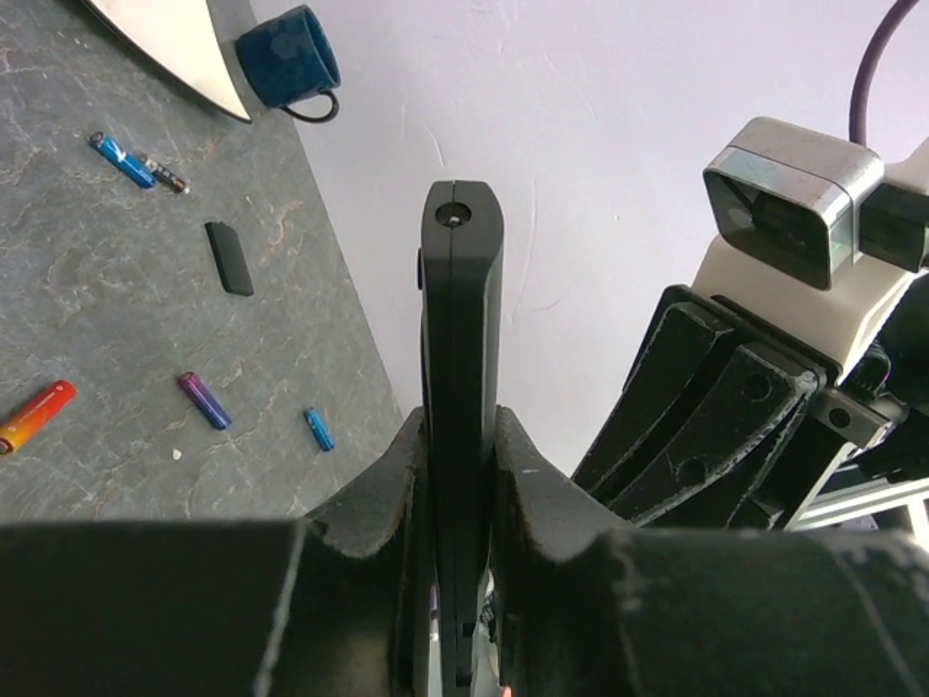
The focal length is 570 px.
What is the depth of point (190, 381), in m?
0.345
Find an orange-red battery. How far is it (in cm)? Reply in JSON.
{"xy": [50, 402], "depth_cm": 24.1}
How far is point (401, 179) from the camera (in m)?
0.781
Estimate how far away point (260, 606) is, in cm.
3.5
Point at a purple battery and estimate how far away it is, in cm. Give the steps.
Location: (189, 381)
Edges: (184, 375), (226, 427)
Span in pixels = sqrt((226 - 184)^2 + (427 - 375)^2) = 67 px
Actual span: about 4.3 cm
Distance = focal length * actual span / span in pixels = 570 * 4.3 / 67 = 36.6 cm
